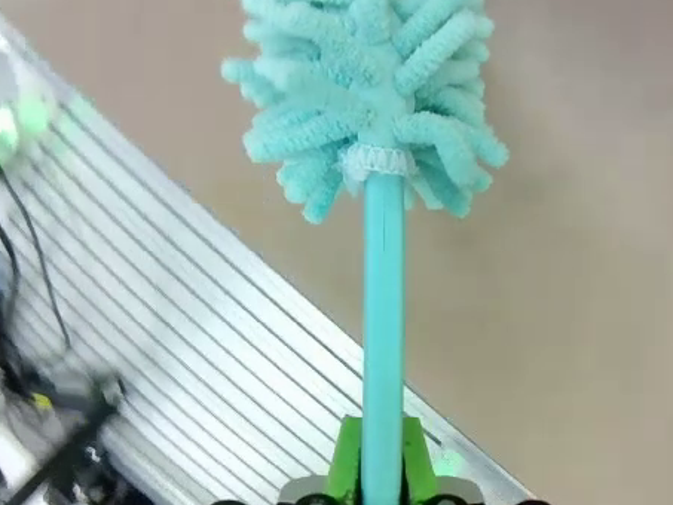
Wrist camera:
(1) If I'm looking through this camera, how far away is the surface at (618, 201)?
1. 302 millimeters
2. 498 millimeters
Solution: 1
(2) Tell which is farther away: the handle at pixel (384, 291) or the surface at (447, 360).
1. the handle at pixel (384, 291)
2. the surface at (447, 360)
Solution: 2
(3) In three-dimensional space, how far apart are the surface at (618, 201) and the surface at (256, 183)?
1. 245 millimeters
2. 504 millimeters
3. 724 millimeters
4. 351 millimeters
Solution: 1
(4) What's the camera's distance to the surface at (256, 183)?
1. 382 millimeters
2. 234 millimeters
Solution: 1
(5) Tell me the distance between the camera and the surface at (565, 100).
1. 297 millimeters
2. 156 millimeters
Solution: 1
(6) Distance of the surface at (618, 106) from the lens?
1. 286 millimeters
2. 142 millimeters
Solution: 1
